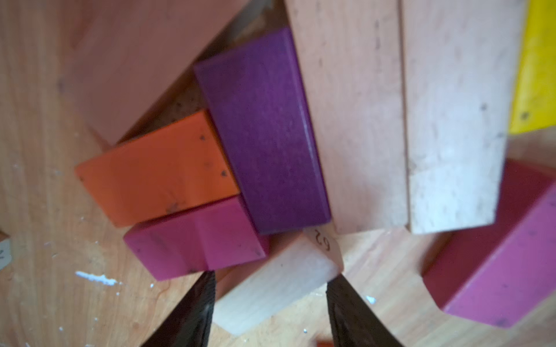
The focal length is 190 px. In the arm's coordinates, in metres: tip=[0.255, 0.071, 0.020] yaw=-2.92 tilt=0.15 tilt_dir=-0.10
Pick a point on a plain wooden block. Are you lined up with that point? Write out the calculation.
Plain wooden block: at (270, 286)
Where the gripper would land: (273, 280)
Gap right in the picture ≈ -0.001 m
Gap up in the picture ≈ 0.006 m (measured parallel to the ground, though from here the point appears below the landing spot)
Picture right, in the arm's axes = (cos(yaw), sin(yaw)) = (cos(-2.92), sin(-2.92)) = (-0.976, -0.220)
Picture up, in the arm's axes = (-sin(yaw), cos(yaw)) = (0.220, -0.976)
Move = gap right · picture right + gap up · picture up = -0.001 · (-0.976, -0.220) + 0.006 · (0.220, -0.976) = (0.002, -0.006) m
Goal = tip + move = (0.255, 0.071) + (0.002, -0.006) = (0.257, 0.065) m
Length of the move = √(0.002² + (-0.006)²) = 0.006 m
Lined up (within 0.02 m)? 0.006 < 0.02, so yes
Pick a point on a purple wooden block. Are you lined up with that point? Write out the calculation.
Purple wooden block: at (262, 129)
Where the gripper would land: (273, 280)
Gap right in the picture ≈ -0.003 m
Gap up in the picture ≈ 0.071 m
Picture right, in the arm's axes = (cos(yaw), sin(yaw)) = (cos(-2.92), sin(-2.92)) = (-0.976, -0.220)
Picture up, in the arm's axes = (-sin(yaw), cos(yaw)) = (0.220, -0.976)
Move = gap right · picture right + gap up · picture up = -0.003 · (-0.976, -0.220) + 0.071 · (0.220, -0.976) = (0.019, -0.069) m
Goal = tip + move = (0.255, 0.071) + (0.019, -0.069) = (0.274, 0.002) m
Length of the move = √(0.019² + (-0.069)²) = 0.072 m
Lined up (within 0.02 m)? 0.072 ≥ 0.02, so no
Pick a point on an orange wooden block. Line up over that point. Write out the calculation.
Orange wooden block: at (157, 168)
Where the gripper would land: (273, 280)
Gap right in the picture ≈ -0.043 m
Gap up in the picture ≈ 0.057 m
Picture right, in the arm's axes = (cos(yaw), sin(yaw)) = (cos(-2.92), sin(-2.92)) = (-0.976, -0.220)
Picture up, in the arm's axes = (-sin(yaw), cos(yaw)) = (0.220, -0.976)
Move = gap right · picture right + gap up · picture up = -0.043 · (-0.976, -0.220) + 0.057 · (0.220, -0.976) = (0.055, -0.046) m
Goal = tip + move = (0.255, 0.071) + (0.055, -0.046) = (0.310, 0.025) m
Length of the move = √(0.055² + (-0.046)²) = 0.072 m
Lined up to begin with (within 0.02 m)? 0.072 ≥ 0.02, so no
